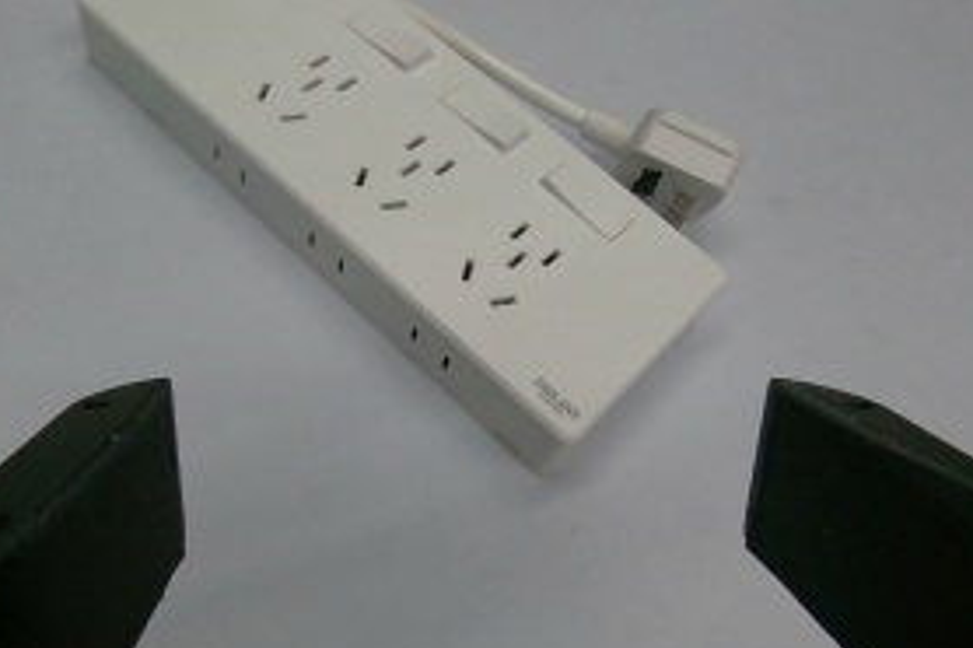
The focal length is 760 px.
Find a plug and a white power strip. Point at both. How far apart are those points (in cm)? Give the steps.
Plug: at (680, 159), depth ≈ 24.8 cm
White power strip: at (470, 232), depth ≈ 22.9 cm
Offset across the image ≈ 7.6 cm
Depth offset = 24.8 - 22.9 = 1.9 cm
Straight-line distance = √(offset across the image² + depth offset²) = √(7.6² + 1.9²) = 7.8 cm
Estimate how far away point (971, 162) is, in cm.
32.1
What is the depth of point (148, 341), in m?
0.224
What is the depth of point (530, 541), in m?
0.217
